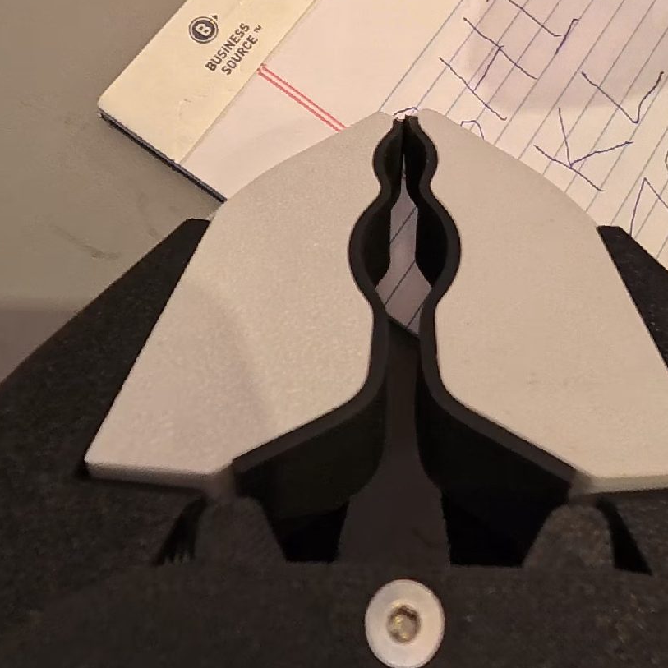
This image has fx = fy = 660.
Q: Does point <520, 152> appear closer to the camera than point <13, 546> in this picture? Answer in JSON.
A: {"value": false}
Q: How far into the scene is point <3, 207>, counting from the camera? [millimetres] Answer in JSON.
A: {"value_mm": 141}
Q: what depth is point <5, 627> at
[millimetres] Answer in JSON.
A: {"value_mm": 64}
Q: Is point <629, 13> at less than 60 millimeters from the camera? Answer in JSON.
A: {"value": false}
